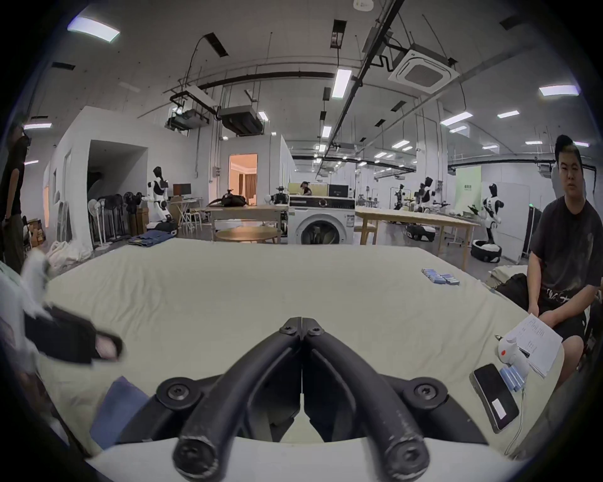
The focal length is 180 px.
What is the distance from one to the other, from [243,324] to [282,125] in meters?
9.120

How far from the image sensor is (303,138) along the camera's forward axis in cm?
762.1

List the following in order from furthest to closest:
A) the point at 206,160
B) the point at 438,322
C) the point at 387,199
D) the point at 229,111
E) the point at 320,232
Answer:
the point at 387,199 → the point at 206,160 → the point at 229,111 → the point at 320,232 → the point at 438,322

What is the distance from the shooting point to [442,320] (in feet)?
1.144

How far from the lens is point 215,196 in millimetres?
5979

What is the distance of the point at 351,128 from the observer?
7456 mm

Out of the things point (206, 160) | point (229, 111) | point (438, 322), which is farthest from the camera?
point (206, 160)

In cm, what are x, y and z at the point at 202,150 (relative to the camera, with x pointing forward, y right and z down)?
(514.3, -350.4, -321.5)

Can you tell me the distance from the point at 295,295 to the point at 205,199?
6273 millimetres

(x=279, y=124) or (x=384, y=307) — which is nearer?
(x=384, y=307)

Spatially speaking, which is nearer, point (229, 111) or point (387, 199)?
point (229, 111)

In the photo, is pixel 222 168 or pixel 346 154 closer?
pixel 222 168

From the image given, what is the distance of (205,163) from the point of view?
5.273 metres

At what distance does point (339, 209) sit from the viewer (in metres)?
1.496

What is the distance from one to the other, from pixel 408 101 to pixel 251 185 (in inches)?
290.37

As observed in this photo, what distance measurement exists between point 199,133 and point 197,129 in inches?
6.76

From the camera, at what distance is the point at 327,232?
5.271ft

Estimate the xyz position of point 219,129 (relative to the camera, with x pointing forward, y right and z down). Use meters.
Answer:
(5.346, -3.054, -4.176)

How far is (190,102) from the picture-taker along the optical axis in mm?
3725

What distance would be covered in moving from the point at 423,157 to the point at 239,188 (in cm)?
707.6

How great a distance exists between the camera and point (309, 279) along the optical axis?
61.4cm

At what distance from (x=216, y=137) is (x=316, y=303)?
6.993 metres

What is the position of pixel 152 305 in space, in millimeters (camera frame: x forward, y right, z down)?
(355, -409, 177)
